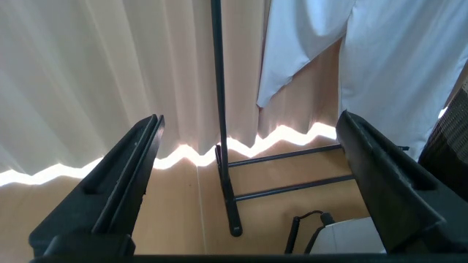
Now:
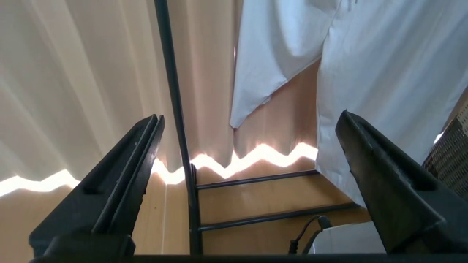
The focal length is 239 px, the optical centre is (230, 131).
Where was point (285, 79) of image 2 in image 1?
[308, 60]
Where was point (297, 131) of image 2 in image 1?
[314, 111]
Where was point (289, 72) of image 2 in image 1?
[312, 52]
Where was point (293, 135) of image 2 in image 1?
[311, 114]
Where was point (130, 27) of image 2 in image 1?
[173, 16]
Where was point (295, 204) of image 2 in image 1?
[317, 176]
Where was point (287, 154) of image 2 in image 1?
[305, 133]
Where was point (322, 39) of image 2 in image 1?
[346, 17]
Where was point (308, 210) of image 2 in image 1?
[330, 179]
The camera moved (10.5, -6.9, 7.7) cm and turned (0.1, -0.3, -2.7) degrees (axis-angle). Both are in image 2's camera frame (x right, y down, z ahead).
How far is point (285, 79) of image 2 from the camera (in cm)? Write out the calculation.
Match in image 1: (308, 60)
Lens distortion: small
With the camera's turn undone = (308, 60) rotated by (-0.1, 0.3, 2.7) degrees = (313, 64)
Disparity in x = 313 - 285 = 28 px
Pixels from centre = 313 - 230 = 83 px
Depth = (focal length · move right - pixels from centre · move ahead) / disparity = (239 · 10.5 - 83 · 7.7) / 28 = (2509.5 - 639.1) / 28 = 1870.4 / 28 = 66.8 cm
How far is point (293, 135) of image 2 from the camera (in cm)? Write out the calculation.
Match in image 1: (311, 114)
Lens distortion: small
With the camera's turn undone = (311, 114) rotated by (-0.1, 0.3, 2.7) degrees = (313, 118)
Disparity in x = 313 - 293 = 20 px
Pixels from centre = 313 - 230 = 83 px
Depth = (focal length · move right - pixels from centre · move ahead) / disparity = (239 · 10.5 - 83 · 7.7) / 20 = (2509.5 - 639.1) / 20 = 1870.4 / 20 = 93.5 cm
